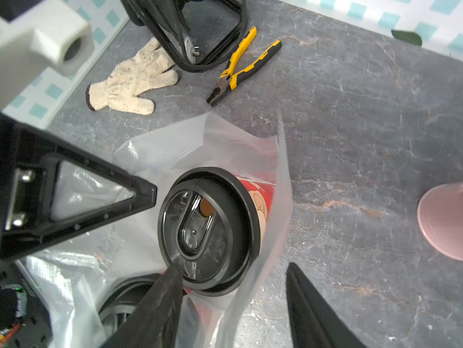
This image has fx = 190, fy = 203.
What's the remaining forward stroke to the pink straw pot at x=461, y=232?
101 mm
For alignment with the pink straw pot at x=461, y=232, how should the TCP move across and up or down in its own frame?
right by 248 mm, then down by 66 mm
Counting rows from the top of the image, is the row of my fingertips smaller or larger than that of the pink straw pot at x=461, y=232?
larger
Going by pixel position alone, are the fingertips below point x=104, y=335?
no
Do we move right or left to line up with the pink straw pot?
right
